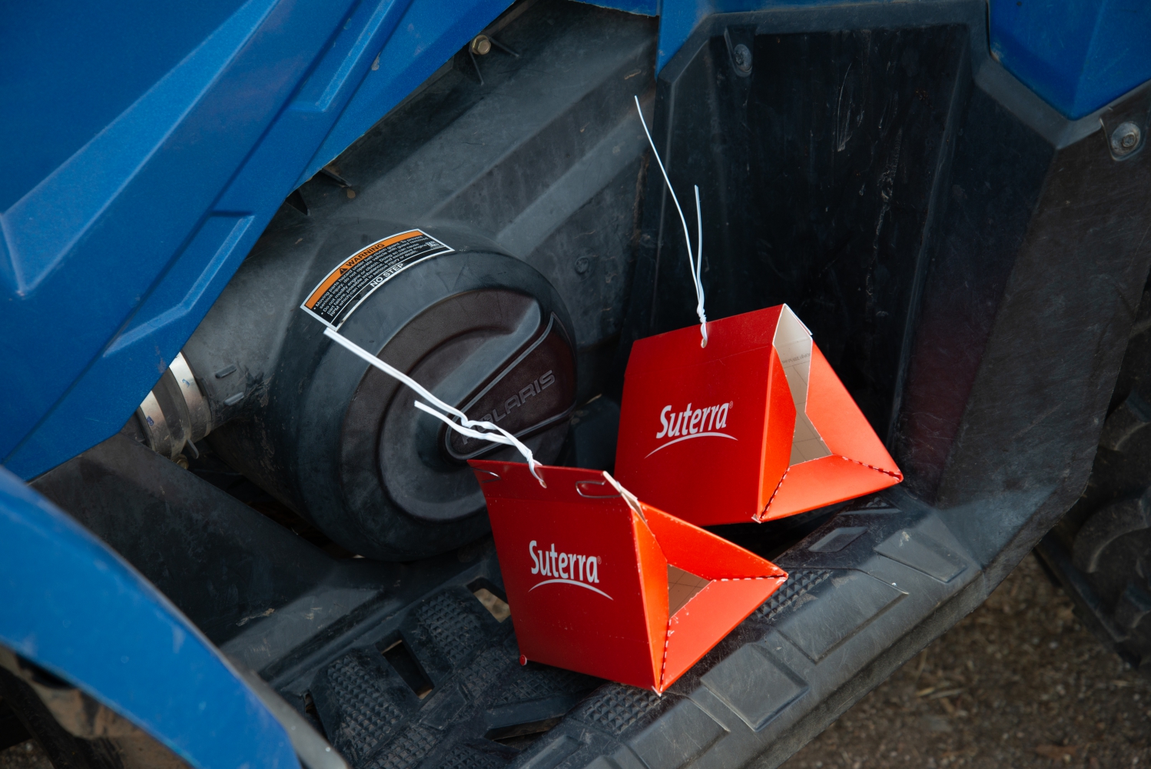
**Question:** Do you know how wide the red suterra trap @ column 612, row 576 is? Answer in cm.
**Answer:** 9.4 cm

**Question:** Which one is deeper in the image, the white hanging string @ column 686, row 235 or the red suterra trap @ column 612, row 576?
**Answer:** the white hanging string

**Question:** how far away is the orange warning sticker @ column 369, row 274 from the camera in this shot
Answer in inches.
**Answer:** 31.3 in

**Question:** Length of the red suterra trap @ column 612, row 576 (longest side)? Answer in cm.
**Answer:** 14.0 cm

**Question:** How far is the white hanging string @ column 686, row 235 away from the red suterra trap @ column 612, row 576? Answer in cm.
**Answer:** 23.0 cm

